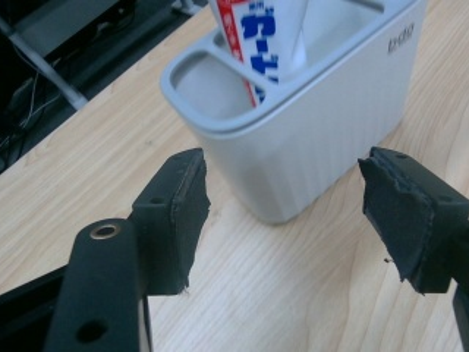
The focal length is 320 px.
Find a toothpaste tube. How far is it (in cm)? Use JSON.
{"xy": [260, 24], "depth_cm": 15.8}
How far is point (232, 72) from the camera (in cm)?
18.0
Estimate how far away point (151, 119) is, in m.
0.336
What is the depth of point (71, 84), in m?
1.670
